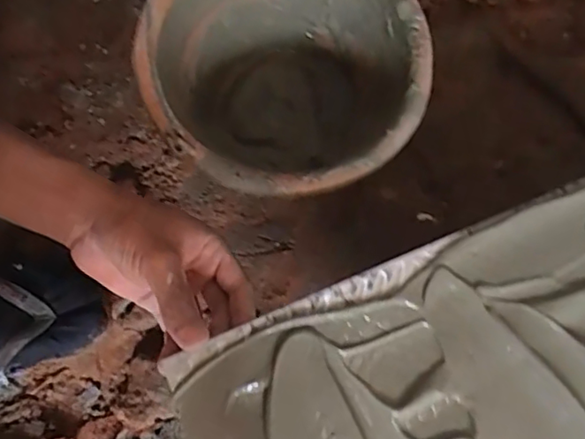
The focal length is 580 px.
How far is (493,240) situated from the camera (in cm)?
42.2

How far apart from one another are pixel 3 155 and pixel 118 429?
1.027 feet

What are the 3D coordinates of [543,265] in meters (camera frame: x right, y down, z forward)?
(0.178, 0.032, 0.419)

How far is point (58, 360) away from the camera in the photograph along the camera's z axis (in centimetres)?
60.1

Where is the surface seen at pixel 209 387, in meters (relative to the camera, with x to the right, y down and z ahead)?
(-0.054, 0.110, 0.384)

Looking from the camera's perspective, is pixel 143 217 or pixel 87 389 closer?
pixel 143 217

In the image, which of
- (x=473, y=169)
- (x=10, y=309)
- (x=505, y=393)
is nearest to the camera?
(x=505, y=393)

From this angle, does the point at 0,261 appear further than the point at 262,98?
No

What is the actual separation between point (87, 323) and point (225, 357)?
241 mm

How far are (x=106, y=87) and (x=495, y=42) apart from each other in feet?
1.521

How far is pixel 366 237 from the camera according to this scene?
0.635 m

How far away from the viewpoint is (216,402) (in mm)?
381

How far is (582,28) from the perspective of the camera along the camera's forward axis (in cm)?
68.6

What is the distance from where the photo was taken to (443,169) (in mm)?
655

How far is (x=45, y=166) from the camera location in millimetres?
401

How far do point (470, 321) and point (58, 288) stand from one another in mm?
404

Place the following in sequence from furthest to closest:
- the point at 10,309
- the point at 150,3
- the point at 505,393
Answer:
the point at 10,309, the point at 150,3, the point at 505,393

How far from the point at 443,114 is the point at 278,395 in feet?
1.382

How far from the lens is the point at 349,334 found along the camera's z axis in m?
0.400

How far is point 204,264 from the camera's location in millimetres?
435

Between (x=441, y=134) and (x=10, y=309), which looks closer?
(x=10, y=309)

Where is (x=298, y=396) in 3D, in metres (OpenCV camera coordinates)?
(0.004, 0.115, 0.383)
